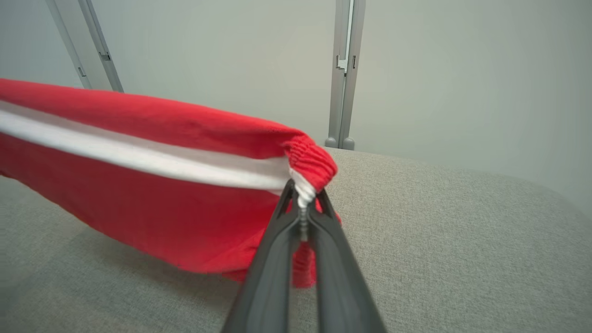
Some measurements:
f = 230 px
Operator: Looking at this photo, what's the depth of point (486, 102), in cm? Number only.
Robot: 52.9
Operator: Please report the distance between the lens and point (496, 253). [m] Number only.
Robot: 0.236
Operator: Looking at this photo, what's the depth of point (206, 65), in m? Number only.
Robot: 0.726
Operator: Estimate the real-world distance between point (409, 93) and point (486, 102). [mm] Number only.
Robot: 172
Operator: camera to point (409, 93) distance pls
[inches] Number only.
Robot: 23.1
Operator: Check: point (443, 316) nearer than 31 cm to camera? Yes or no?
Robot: yes
